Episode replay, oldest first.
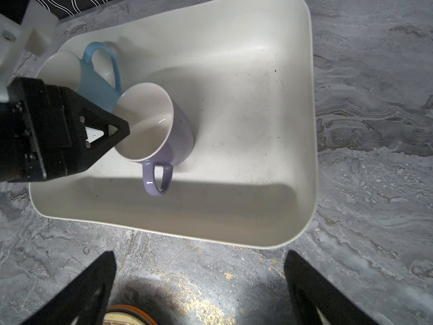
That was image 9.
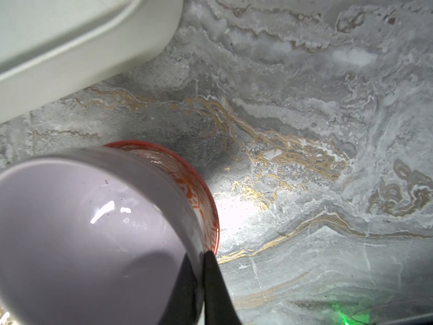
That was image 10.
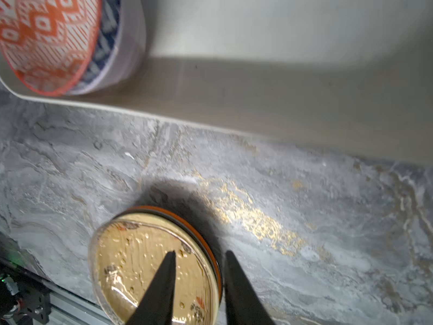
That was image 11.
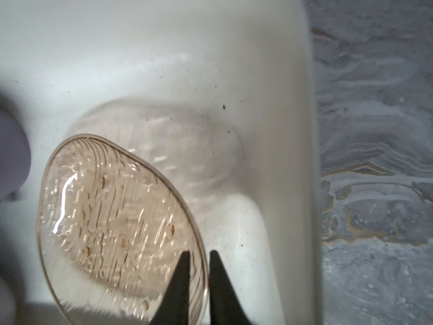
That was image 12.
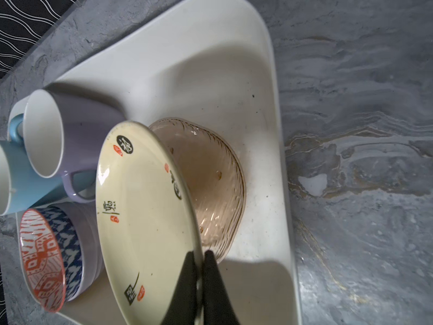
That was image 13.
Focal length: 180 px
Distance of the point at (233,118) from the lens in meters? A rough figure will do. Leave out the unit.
0.19
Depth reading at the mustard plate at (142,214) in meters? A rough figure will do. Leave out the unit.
0.15
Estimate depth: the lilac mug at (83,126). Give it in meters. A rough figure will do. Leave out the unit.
0.18
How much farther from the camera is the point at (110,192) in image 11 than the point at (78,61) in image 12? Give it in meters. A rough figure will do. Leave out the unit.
0.12
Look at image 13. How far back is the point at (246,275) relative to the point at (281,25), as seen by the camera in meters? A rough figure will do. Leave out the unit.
0.03
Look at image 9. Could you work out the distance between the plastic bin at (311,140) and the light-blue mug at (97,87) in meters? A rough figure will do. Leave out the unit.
0.27
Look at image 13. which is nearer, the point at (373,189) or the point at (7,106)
point at (373,189)
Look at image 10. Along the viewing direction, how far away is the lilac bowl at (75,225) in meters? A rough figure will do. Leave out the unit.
0.11
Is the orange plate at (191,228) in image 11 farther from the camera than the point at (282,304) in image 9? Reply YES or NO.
NO.
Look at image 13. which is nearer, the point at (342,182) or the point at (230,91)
point at (342,182)
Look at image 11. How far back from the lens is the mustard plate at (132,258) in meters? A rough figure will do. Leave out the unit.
0.21
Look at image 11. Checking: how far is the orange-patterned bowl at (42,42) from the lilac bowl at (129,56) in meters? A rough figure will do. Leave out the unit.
0.09
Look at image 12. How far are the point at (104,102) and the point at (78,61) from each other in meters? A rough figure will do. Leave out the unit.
0.03
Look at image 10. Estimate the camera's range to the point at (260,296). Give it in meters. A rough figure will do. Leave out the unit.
0.20
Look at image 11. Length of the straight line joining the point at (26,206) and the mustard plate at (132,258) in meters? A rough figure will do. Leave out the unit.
0.25
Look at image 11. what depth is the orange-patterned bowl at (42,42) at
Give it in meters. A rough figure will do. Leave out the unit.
0.15
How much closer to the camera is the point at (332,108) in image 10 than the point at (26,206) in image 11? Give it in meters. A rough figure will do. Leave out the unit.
0.12
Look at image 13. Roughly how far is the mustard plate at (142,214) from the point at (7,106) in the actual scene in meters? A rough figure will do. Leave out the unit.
0.54
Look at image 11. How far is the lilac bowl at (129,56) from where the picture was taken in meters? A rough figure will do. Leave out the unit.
0.14
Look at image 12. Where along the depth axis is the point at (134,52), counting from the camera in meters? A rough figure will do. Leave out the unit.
0.11
